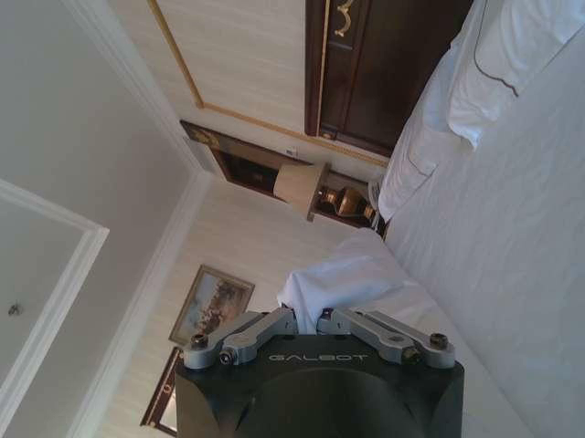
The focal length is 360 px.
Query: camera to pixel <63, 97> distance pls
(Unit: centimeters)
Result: approx. 199.6 centimeters
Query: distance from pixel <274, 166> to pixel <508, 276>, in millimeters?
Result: approx. 2516 millimeters
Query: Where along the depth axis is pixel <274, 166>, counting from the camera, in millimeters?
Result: approx. 2920 millimeters
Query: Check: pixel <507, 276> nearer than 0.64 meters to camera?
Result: yes
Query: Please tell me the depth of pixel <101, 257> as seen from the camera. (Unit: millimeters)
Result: approx. 2839 millimeters
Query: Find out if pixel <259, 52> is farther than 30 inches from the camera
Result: yes
